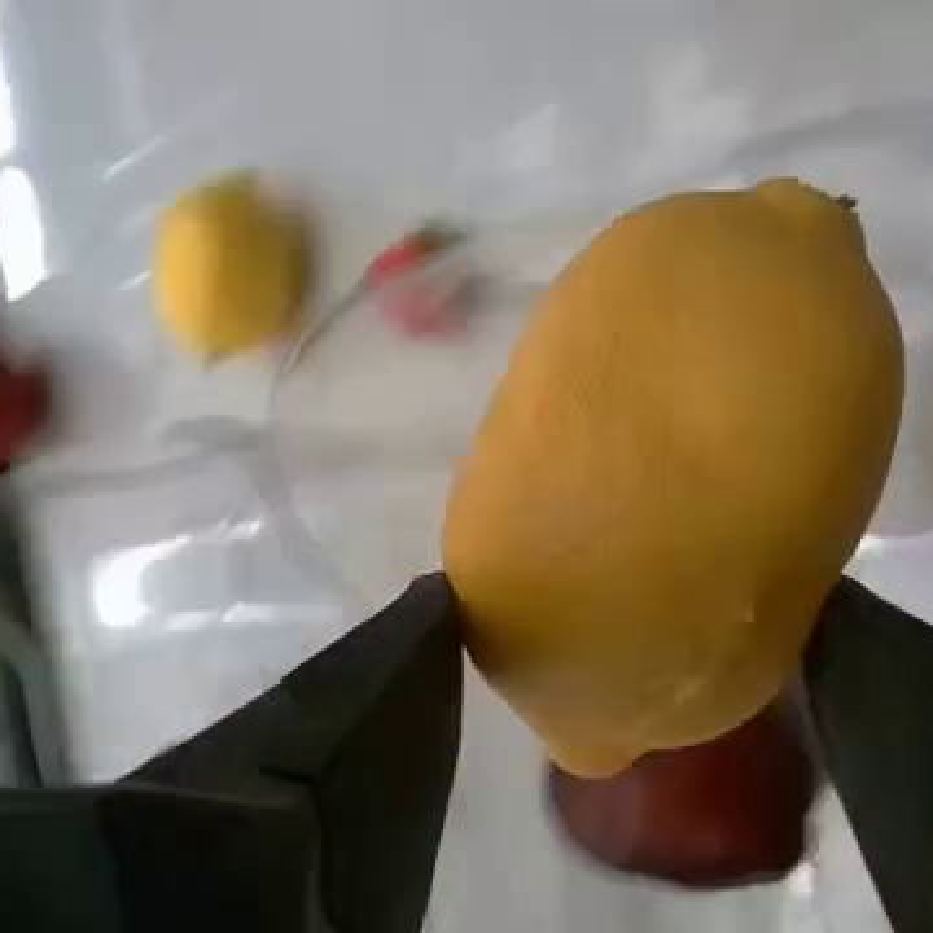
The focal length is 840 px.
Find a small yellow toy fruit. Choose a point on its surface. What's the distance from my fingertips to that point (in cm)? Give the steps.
Where the fingertips would meet: pixel (635, 621), depth ≈ 11.0 cm
Small yellow toy fruit: pixel (667, 491), depth ≈ 8.1 cm
Ahead = object depth - fingertip depth = 8.1 - 11.0 = -2.9 cm
Right of the fingertips ≈ 0.0 cm
Down from the fingertips ≈ -1.7 cm
Straight-line distance = √(ahead² + right² + down²) = √((-2.9)² + 0.0² + (-1.7)²) = 3.4 cm
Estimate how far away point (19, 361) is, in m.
0.406
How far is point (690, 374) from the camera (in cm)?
8.1
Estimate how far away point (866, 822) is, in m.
0.088
